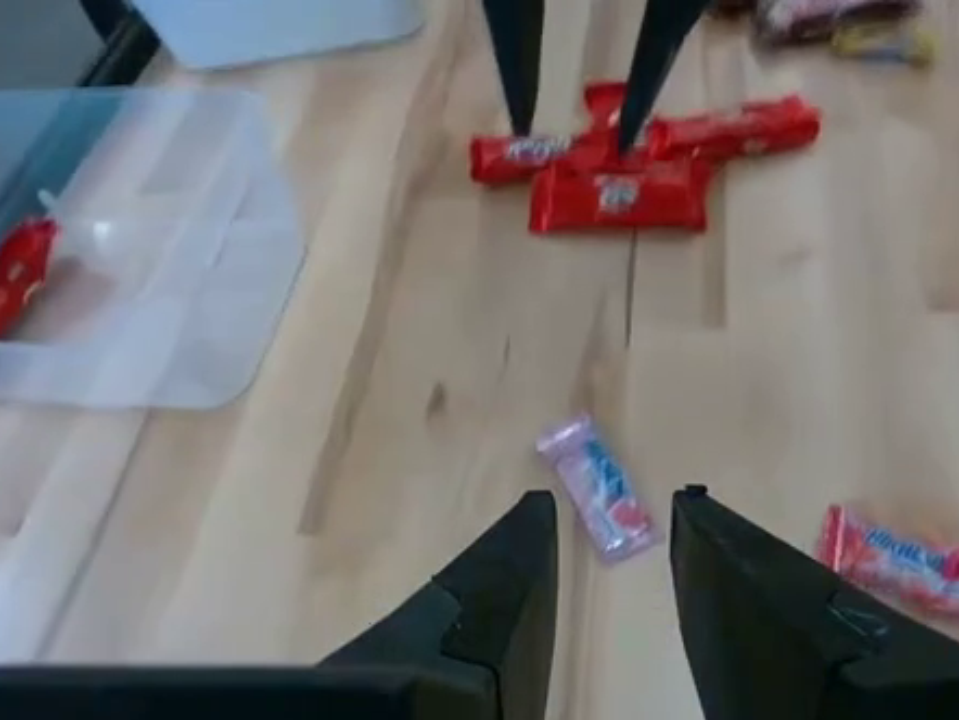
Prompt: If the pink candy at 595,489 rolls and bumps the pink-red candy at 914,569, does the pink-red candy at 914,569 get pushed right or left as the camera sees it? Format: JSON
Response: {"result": "right"}

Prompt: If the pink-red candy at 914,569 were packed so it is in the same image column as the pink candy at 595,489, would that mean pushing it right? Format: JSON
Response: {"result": "no"}

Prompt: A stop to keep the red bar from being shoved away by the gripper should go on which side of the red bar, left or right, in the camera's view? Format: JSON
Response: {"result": "left"}

